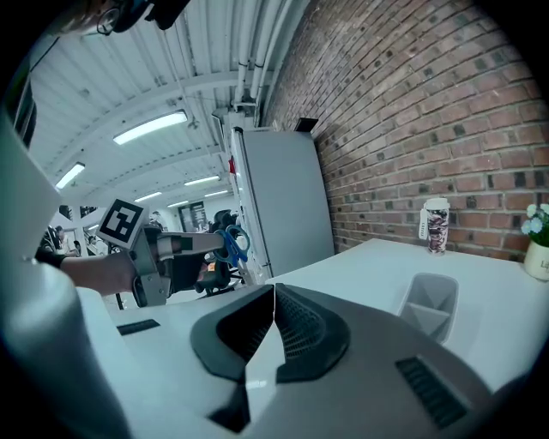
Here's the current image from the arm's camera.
* **camera-to-spot at <354, 276> distance (mm):** 349
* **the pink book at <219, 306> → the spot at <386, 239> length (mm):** not in frame
* **the scissors camera range (mm):** 215
